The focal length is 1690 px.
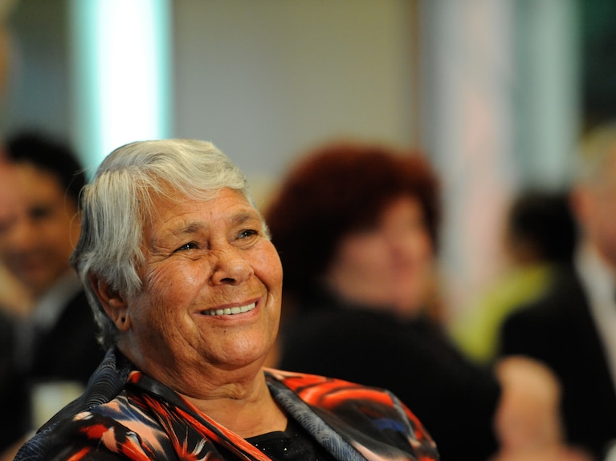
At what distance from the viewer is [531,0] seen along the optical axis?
40.2 feet

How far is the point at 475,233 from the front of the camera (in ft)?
39.8

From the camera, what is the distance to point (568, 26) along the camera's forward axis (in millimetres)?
12240

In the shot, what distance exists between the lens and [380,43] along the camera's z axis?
12171 mm

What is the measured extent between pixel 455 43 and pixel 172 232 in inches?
357

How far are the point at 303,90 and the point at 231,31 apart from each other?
0.68 metres

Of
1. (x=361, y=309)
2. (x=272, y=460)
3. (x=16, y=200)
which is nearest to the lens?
(x=272, y=460)

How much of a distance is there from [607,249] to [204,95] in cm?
467

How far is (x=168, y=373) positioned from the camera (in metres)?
3.18

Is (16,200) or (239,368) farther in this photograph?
(16,200)

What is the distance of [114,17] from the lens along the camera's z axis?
11.2 m

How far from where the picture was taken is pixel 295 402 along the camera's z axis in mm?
3516

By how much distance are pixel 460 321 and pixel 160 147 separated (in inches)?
334

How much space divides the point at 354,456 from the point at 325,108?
876 cm

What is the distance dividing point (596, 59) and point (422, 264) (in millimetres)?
6558

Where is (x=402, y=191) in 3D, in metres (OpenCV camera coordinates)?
(0.32, -0.13, 5.77)

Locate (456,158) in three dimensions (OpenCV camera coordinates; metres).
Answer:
(1.06, -0.52, 12.08)

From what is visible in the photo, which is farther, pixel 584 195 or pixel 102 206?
pixel 584 195

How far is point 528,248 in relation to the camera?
8397mm

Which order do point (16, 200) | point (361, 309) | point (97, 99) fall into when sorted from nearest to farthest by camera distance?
1. point (361, 309)
2. point (16, 200)
3. point (97, 99)

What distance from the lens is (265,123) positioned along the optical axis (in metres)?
11.6

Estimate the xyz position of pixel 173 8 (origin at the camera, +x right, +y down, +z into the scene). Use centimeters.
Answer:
(-90, -150, 1138)

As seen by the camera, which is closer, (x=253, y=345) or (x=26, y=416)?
(x=253, y=345)
